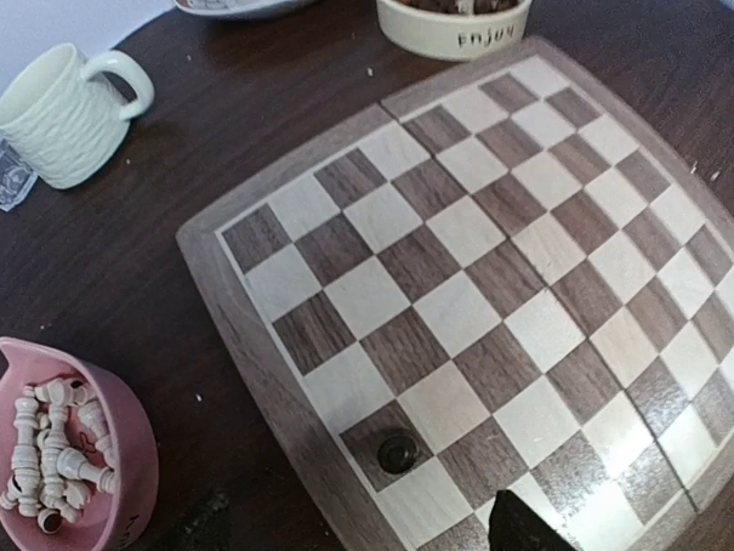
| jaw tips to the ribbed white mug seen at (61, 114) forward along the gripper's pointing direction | 19.2 cm. |
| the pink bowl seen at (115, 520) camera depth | 15.5 cm. |
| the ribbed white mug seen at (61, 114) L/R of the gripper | Left. |
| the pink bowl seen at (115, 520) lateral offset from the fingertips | Left: 11.8 cm. |
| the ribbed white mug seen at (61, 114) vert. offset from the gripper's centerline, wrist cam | Up: 11.9 cm. |
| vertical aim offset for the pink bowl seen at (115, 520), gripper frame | Down: 7.3 cm. |
